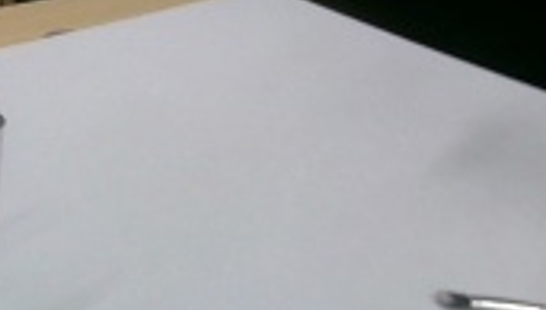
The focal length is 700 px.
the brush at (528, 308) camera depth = 33.5 cm.
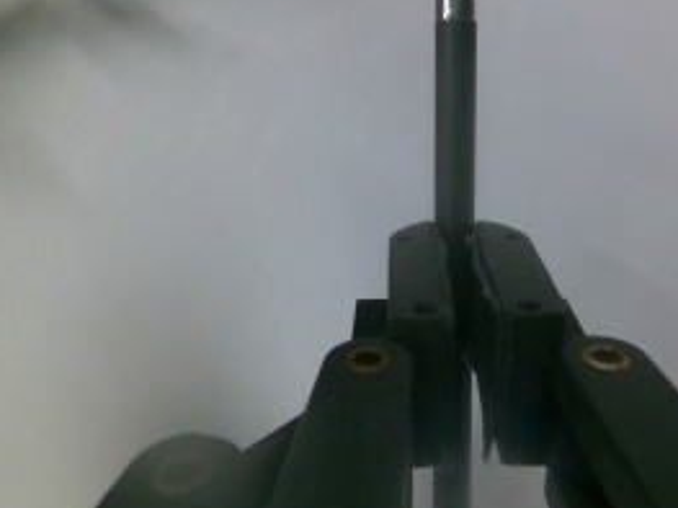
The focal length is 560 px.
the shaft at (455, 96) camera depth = 8.2 cm.
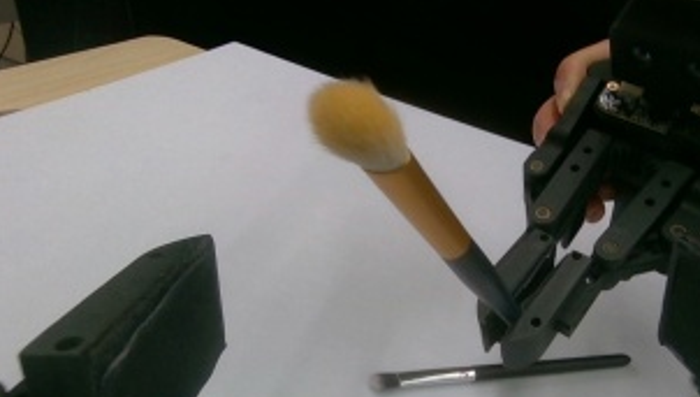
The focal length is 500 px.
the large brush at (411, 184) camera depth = 7.5 cm.
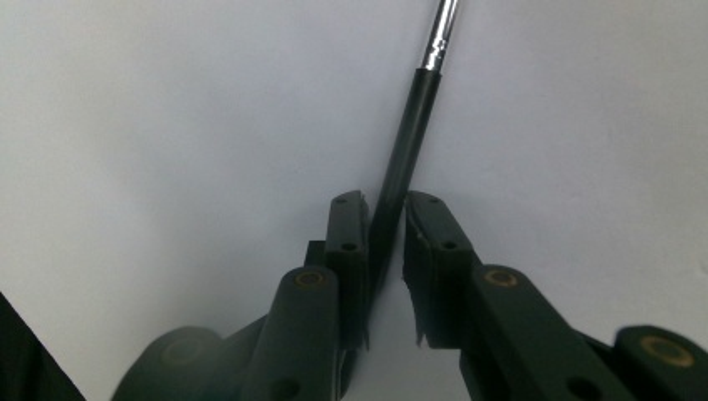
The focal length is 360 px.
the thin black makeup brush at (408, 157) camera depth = 10.4 cm.
